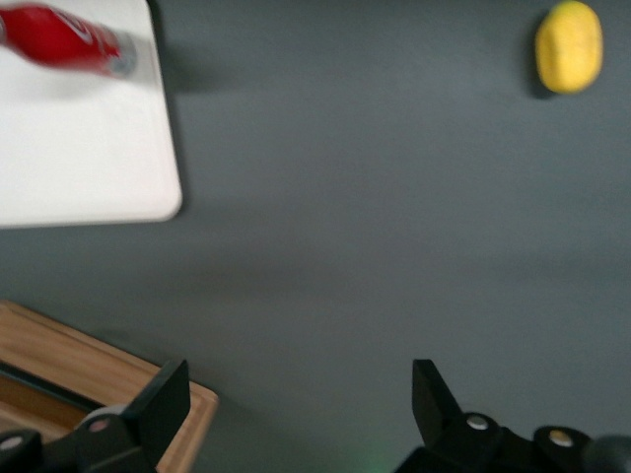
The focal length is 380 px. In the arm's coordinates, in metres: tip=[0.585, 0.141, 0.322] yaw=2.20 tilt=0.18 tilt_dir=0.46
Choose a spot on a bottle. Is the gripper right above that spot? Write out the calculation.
Bottle: at (64, 40)
Going straight down, the gripper lands at: (321, 199)
Error right in the picture ≈ -0.209 m
Error up in the picture ≈ 0.165 m
Picture right, in the arm's axes = (cos(yaw), sin(yaw)) = (cos(2.20), sin(2.20)) = (-0.589, 0.808)
Picture up, in the arm's axes = (-sin(yaw), cos(yaw)) = (-0.808, -0.589)
Move = error right × picture right + error up × picture up = -0.209 × (-0.589, 0.808) + 0.165 × (-0.808, -0.589) = (-0.010, -0.266) m
New position = tip + move = (0.585, 0.141) + (-0.010, -0.266) = (0.575, -0.125) m
Length of the move = √((-0.010)² + (-0.266)²) = 0.266 m
Lined up (within 0.02 m)? 0.266 ≥ 0.02, so no
